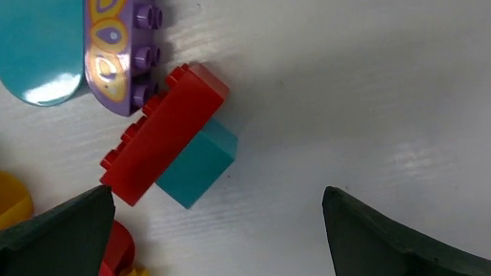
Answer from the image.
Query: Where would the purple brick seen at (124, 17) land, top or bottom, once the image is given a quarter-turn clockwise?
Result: Top.
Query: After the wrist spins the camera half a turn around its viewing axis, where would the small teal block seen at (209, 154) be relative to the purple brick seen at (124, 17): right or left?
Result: Left.
